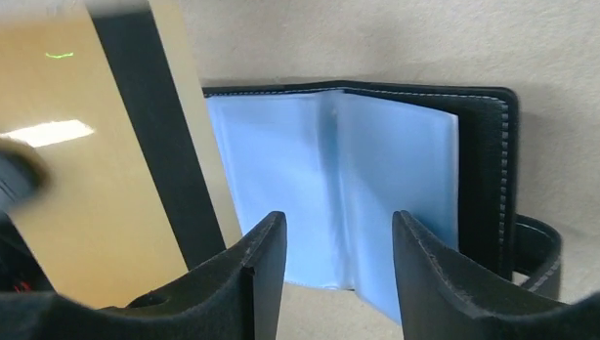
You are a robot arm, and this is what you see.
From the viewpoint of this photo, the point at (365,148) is 16.8 centimetres away.
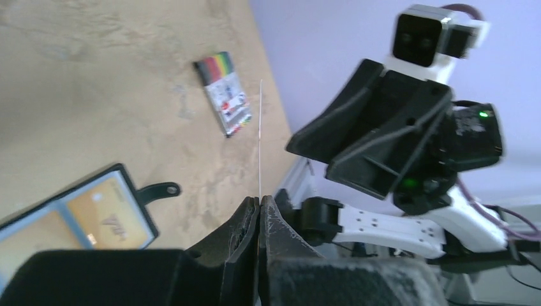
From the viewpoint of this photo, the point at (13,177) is 23.3 centimetres away.
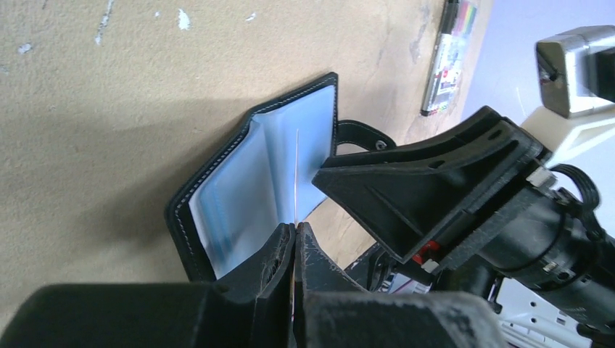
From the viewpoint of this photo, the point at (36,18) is 9.0 centimetres away.
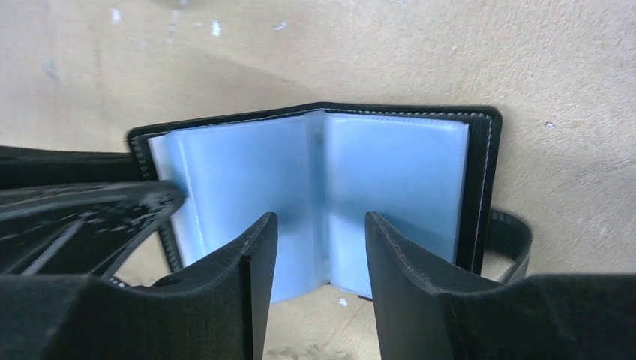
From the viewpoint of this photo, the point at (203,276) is 7.8 centimetres away.
